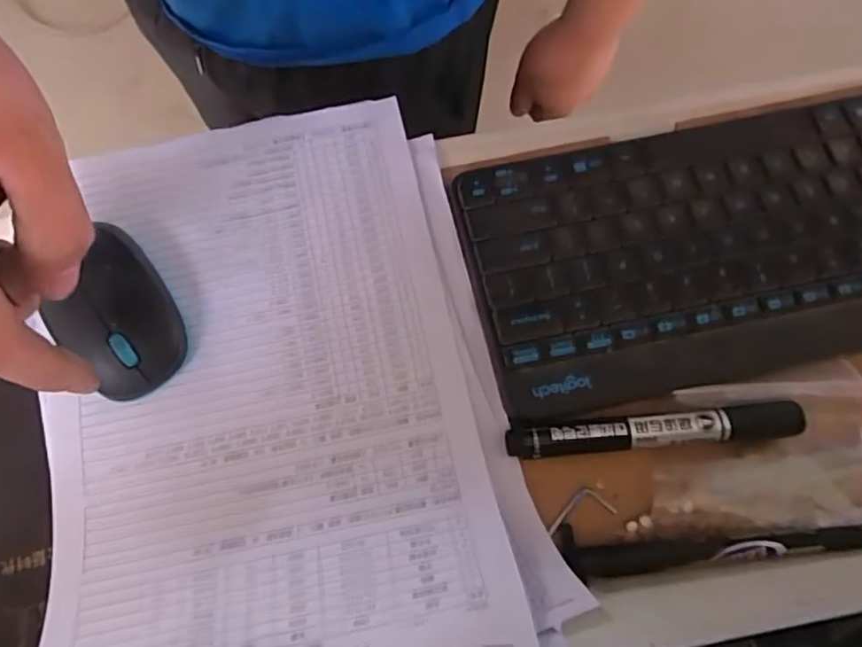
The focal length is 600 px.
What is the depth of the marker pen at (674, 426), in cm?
29.2
